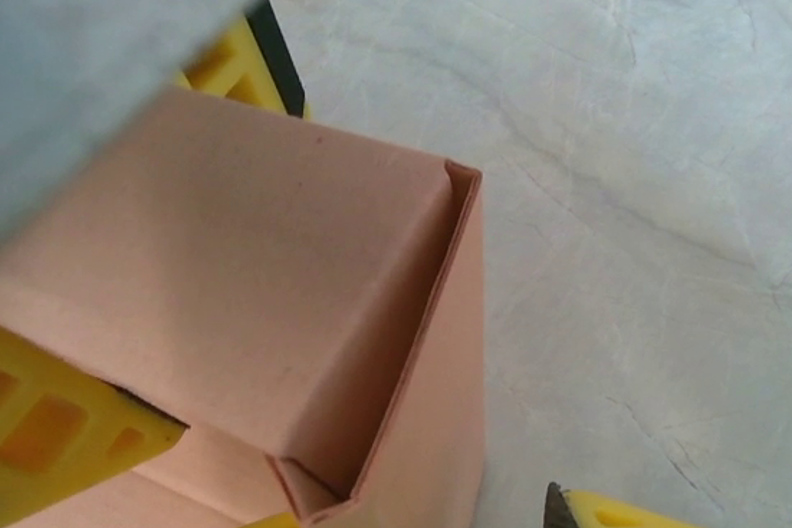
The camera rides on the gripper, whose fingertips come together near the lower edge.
What's the offset between my fingertips and the box at pixel (266, 272), per axis of my own frame? Roughly is fine. Use a full sentence.
Relative to the gripper's fingertips, the box at pixel (266, 272) is positioned 2 centimeters to the left, 5 centimeters up and 1 centimeter back.
